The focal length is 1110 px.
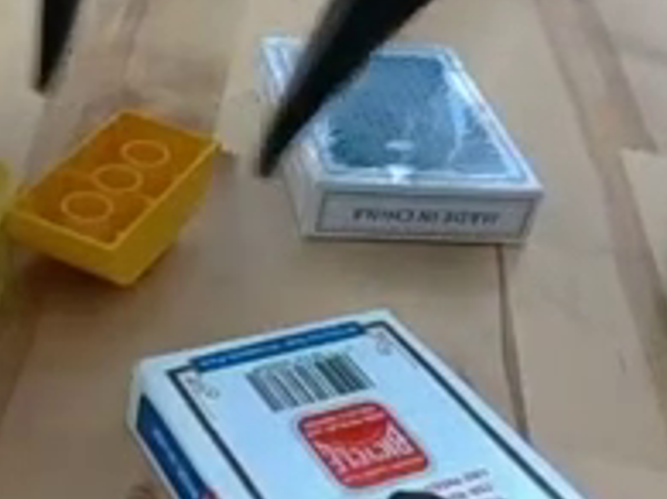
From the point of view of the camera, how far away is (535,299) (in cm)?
32.4

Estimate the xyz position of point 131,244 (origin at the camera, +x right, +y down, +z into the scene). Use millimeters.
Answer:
(-51, -1, 277)

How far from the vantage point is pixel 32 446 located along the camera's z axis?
0.238 meters

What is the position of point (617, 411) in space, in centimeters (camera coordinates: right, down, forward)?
(6.6, 4.0, 29.1)

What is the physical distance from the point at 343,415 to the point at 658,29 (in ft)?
1.007

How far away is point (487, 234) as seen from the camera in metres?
0.341

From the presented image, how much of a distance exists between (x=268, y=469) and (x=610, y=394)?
10.9 centimetres

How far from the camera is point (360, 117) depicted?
0.349 m

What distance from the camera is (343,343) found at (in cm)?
26.0

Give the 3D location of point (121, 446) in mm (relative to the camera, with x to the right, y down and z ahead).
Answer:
(-47, 44, 245)

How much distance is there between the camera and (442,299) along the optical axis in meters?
0.316

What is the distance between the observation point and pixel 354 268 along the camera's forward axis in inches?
12.60

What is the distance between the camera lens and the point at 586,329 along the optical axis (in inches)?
12.48

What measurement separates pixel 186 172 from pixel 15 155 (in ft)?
0.222

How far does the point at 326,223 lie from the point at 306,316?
3.8 centimetres

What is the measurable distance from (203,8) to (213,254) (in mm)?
163

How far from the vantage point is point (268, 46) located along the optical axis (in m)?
0.384
